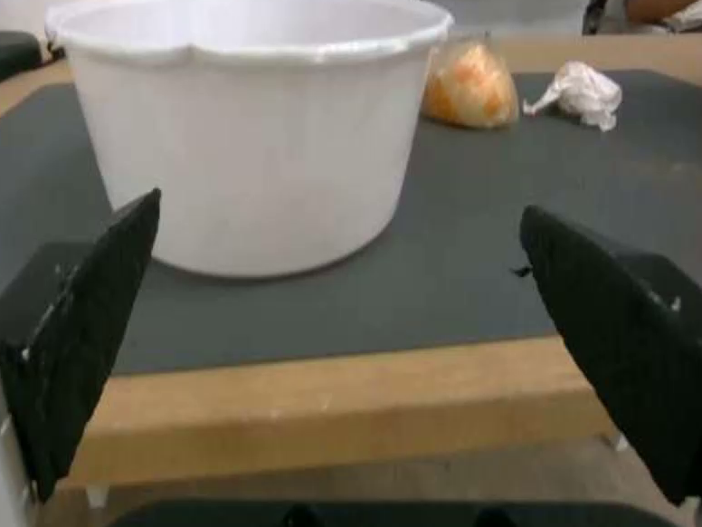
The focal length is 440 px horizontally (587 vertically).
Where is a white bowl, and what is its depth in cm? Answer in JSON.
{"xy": [258, 101], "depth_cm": 18.9}
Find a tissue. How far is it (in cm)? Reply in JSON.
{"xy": [583, 92], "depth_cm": 42.2}
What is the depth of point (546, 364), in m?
0.19
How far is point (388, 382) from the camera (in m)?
0.18
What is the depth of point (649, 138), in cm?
39.8
